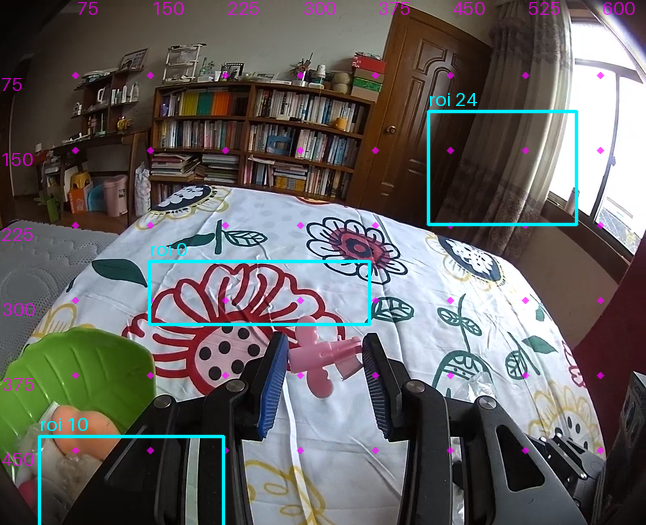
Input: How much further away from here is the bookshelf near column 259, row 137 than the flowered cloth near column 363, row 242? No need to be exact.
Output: About 113 cm.
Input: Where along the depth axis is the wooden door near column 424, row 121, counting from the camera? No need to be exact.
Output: About 156 cm.
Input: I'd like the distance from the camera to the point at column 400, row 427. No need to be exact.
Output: About 6 cm.
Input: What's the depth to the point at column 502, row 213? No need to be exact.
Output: About 125 cm.
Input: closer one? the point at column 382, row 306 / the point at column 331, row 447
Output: The point at column 331, row 447.
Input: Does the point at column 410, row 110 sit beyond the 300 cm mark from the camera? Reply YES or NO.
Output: NO.
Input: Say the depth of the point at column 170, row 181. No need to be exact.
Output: About 154 cm.
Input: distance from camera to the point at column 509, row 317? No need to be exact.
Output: About 31 cm.
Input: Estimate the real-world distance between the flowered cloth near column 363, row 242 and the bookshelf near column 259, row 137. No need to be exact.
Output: About 154 cm.
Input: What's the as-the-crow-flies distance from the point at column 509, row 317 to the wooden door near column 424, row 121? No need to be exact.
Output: About 184 cm.
